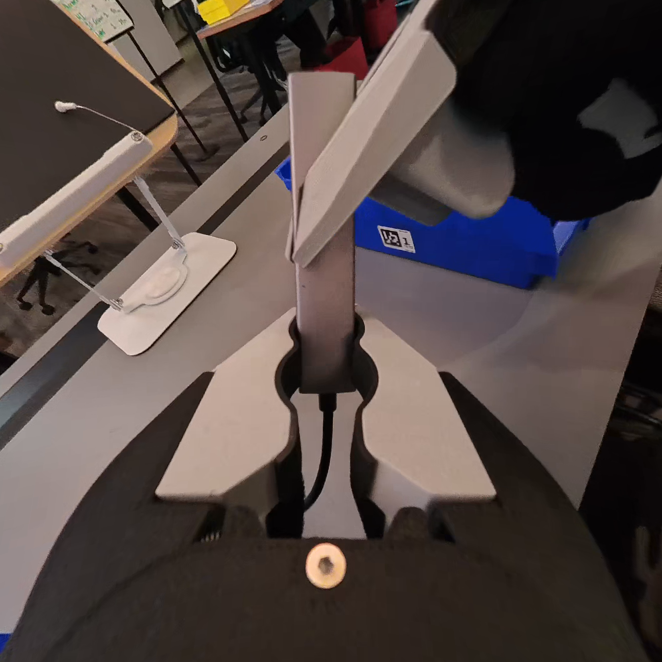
Is the wooden desk seen at (260,11) more remote from the camera than the point at (160,313)?
A) No B) Yes
B)
Which has the lower depth value, the hub seen at (324,248) or the point at (282,485)?
A) the point at (282,485) B) the hub seen at (324,248)
A)
For the point at (127,82) and the point at (525,460), whose distance to the camera is larger?
A) the point at (525,460) B) the point at (127,82)
B)
From the viewpoint of this shot, is the point at (99,582) under 10 centimetres away?
A) No B) Yes
B)
How far away does the point at (401,464) sit from the point where this was shot?
A) 4 centimetres B) 7 centimetres
B)
distance camera the point at (220,339)
A) 21 centimetres B) 40 centimetres C) 143 centimetres D) 76 centimetres
B)
